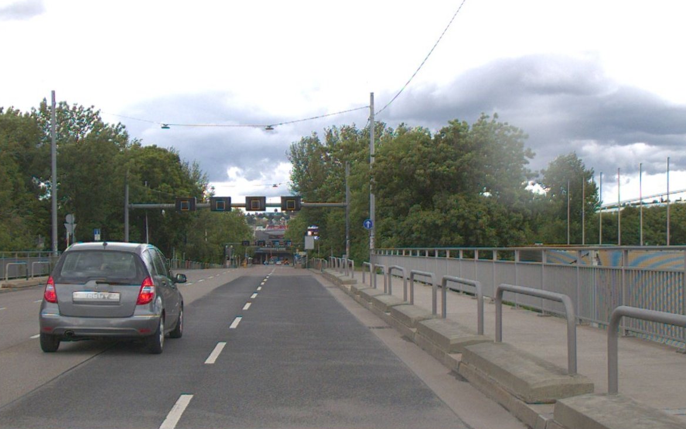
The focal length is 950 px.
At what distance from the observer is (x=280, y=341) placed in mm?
15902

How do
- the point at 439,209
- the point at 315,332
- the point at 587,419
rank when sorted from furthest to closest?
the point at 439,209, the point at 315,332, the point at 587,419

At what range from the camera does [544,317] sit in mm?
18507

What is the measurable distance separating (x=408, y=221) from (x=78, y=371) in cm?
4069

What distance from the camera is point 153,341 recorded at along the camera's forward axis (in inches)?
504

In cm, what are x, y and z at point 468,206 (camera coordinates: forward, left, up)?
(5011, -661, 40)

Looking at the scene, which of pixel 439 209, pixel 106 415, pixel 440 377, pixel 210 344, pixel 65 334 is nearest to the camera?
pixel 106 415

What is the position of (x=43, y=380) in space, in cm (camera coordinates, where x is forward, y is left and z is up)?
(1064, 343, -180)

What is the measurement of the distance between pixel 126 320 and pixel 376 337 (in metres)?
5.42

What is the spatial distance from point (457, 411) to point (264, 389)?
2.26 meters

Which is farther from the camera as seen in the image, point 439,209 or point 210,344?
point 439,209

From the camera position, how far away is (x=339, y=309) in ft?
82.6

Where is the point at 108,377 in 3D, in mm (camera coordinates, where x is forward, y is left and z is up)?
(10938, 2752, -1821)

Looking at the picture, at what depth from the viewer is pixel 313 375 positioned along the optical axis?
1163 cm

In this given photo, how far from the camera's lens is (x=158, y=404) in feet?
30.3

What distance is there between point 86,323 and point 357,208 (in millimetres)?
63689

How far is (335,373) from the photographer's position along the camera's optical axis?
12.0 meters

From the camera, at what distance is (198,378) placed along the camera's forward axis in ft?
36.5

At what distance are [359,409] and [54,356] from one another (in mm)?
5941

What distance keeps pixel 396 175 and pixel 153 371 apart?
44.0 metres

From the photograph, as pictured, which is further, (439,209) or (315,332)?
(439,209)

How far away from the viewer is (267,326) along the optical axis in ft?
62.3

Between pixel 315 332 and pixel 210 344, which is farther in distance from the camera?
pixel 315 332
